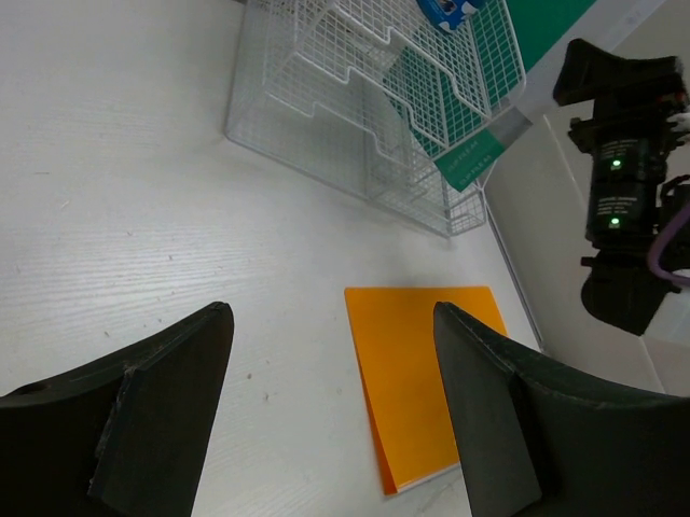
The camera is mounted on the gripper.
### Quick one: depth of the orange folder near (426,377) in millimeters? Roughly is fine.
556 millimetres

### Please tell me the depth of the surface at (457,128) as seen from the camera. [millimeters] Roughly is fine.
530 millimetres

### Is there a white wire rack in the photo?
Yes, there is.

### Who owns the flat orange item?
Can't tell from the photo.

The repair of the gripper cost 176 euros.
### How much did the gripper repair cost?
176 euros

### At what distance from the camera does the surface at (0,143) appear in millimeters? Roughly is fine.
343 millimetres

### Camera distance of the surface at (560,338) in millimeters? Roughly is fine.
817 millimetres

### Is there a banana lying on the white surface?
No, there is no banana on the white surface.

